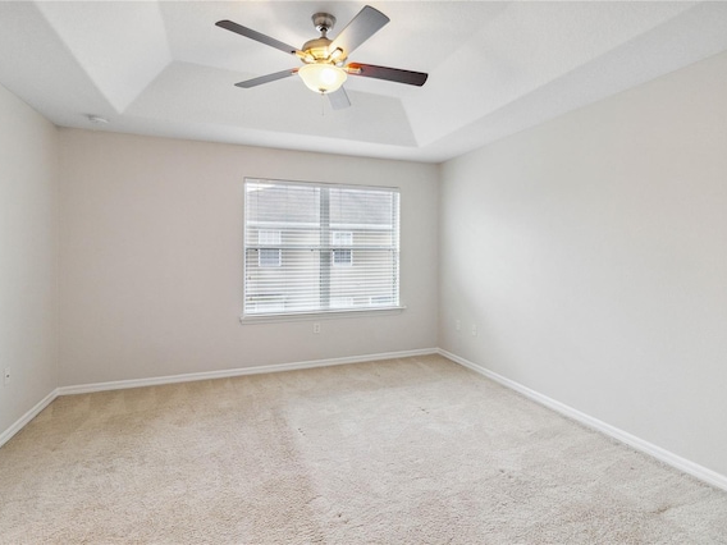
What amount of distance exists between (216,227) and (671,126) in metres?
3.79

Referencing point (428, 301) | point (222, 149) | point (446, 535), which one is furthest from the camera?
point (428, 301)

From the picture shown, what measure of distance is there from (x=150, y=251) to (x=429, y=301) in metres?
3.14

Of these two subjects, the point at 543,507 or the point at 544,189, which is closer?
the point at 543,507

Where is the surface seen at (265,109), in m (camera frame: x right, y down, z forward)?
(-0.85, -1.42, 3.42)

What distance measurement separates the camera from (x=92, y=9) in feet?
6.88

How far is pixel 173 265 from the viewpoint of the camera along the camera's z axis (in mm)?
3878

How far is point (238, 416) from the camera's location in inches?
122

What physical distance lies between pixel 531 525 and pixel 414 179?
3763mm

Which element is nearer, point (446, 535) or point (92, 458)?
point (446, 535)

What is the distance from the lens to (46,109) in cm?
309

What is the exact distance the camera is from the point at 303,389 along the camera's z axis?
3697 millimetres

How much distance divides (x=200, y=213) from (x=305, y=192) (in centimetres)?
111

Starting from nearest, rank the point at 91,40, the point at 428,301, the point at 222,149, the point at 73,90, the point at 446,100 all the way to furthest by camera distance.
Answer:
the point at 91,40, the point at 73,90, the point at 446,100, the point at 222,149, the point at 428,301

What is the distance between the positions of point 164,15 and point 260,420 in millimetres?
2836

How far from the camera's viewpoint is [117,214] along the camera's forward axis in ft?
12.1

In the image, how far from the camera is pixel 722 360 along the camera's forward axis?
2153 millimetres

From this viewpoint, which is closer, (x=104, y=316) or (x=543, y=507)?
(x=543, y=507)

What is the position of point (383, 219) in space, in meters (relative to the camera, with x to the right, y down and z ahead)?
(0.24, -0.64, 4.73)

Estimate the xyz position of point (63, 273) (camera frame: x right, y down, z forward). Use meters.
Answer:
(-2.70, 0.01, 3.57)

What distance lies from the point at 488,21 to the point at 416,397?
115 inches

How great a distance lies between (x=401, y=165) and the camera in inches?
186

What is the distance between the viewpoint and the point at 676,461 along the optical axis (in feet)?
7.71
